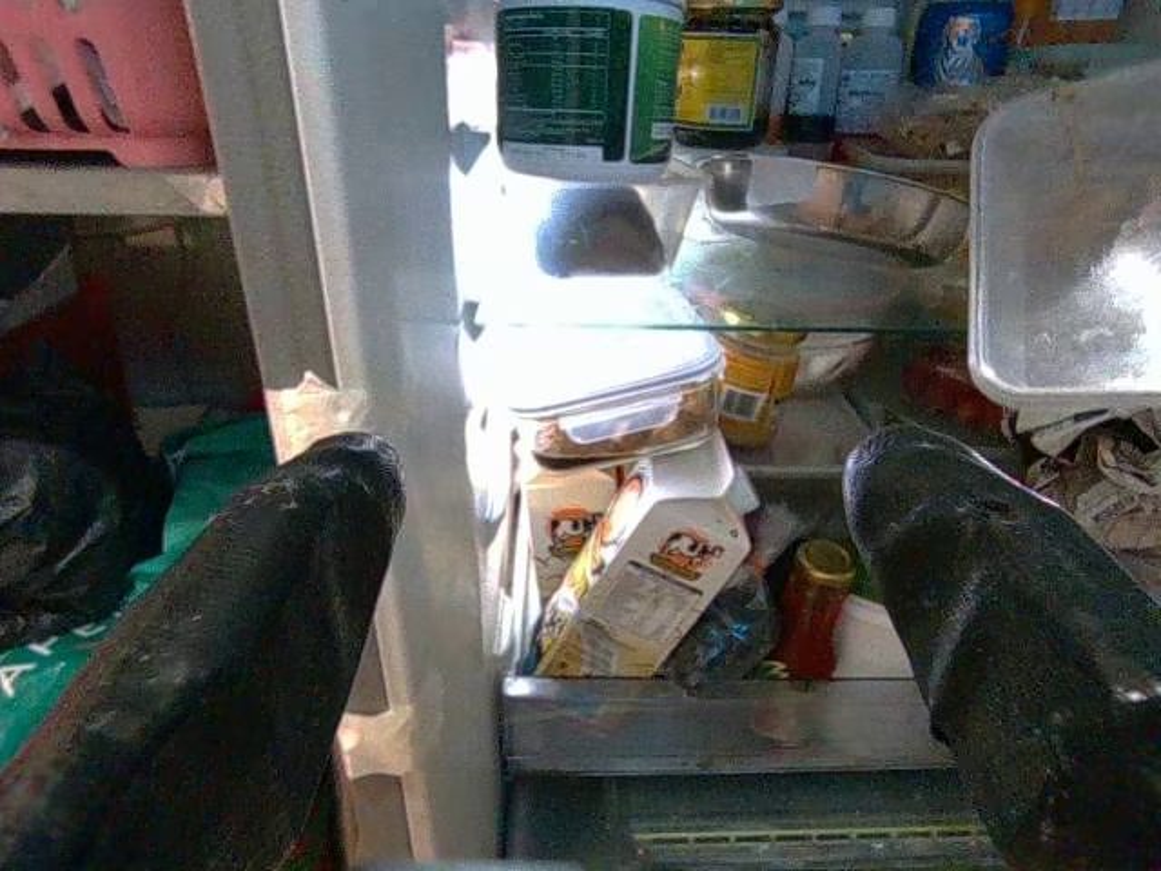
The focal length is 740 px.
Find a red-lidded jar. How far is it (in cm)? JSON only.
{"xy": [820, 581], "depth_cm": 45.9}
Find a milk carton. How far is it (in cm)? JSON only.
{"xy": [666, 545], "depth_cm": 43.4}
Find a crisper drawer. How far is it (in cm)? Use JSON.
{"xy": [566, 726], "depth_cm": 49.4}
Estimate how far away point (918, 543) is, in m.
0.082
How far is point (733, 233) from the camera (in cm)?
41.8
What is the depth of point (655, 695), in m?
0.477
